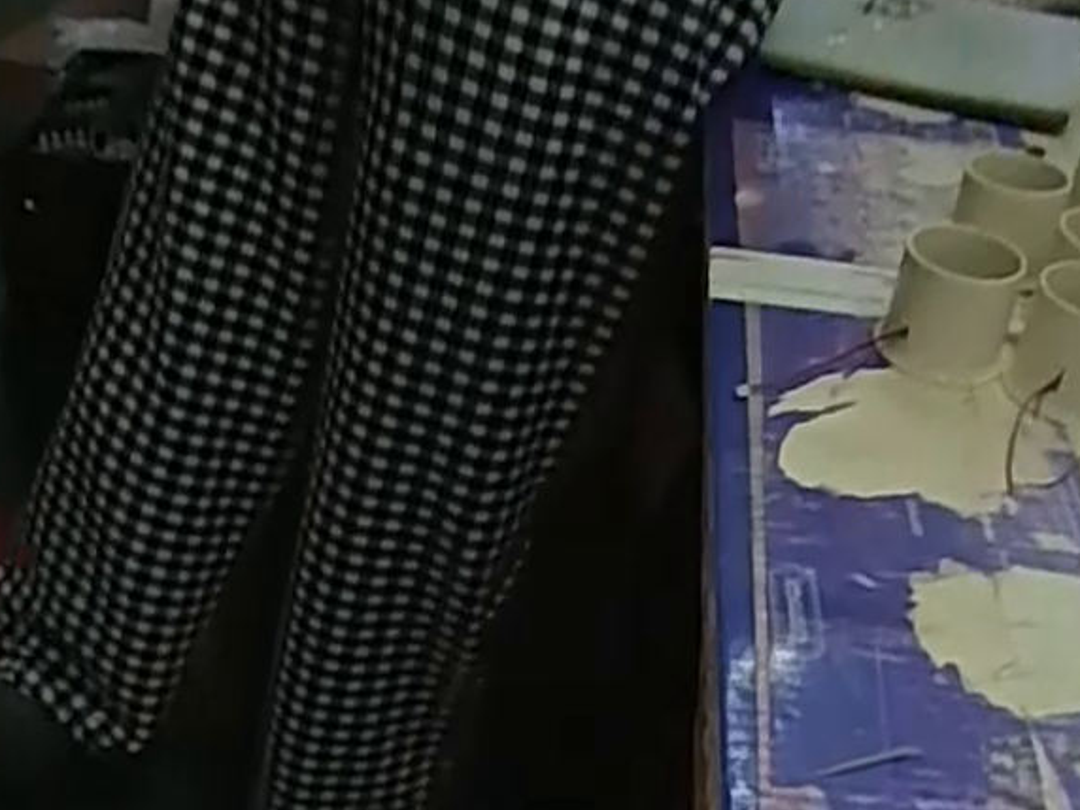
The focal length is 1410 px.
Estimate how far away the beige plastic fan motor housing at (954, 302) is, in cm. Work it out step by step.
Edges: (975, 227), (927, 380)
True size: about 6.8 cm
Size in the image = sqrt((975 - 927)^2 + (380 - 227)^2) = 160 px
Distance = focal length * true size / size in the image = 1410 * 6.8 / 160 = 59.9 cm
